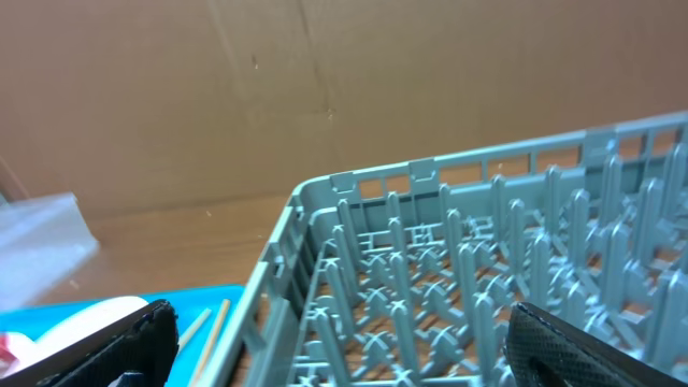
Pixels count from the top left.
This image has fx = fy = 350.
Which direction and how far sideways to align the fingertips with the grey dish rack at (373, 275)? Measure in inches.
I'd say 1.3 inches right.
how much do we translate the arm in the plane normal to the approach direction to target the thin wooden chopstick at (189, 332)
Measure in inches.
6.5 inches left and 8.7 inches down, then it's aligned.
Along the approach vector, what's the offset from the TCP to the thin wooden chopstick at (189, 332)? Measure in inches.
8.0 inches in the pointing direction.
Compute the distance along the gripper's forward axis from the finger tips to the grey dish rack at (373, 275). Measure in inches.
9.0 inches in the pointing direction.
